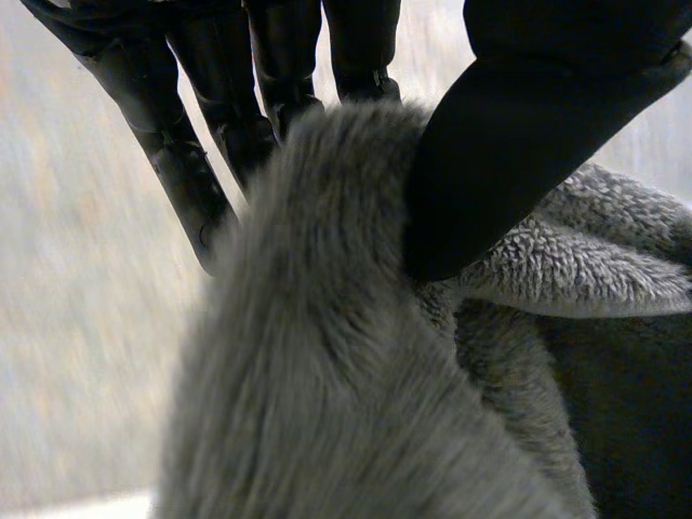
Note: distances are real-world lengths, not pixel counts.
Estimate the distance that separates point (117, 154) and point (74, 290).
Approx. 20.0 cm.
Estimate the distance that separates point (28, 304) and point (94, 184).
Approx. 18.3 cm.
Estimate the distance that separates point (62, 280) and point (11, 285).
Approx. 6.0 cm.
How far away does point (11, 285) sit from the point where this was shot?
Approx. 56.0 cm.
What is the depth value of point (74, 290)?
Approx. 57.9 cm.
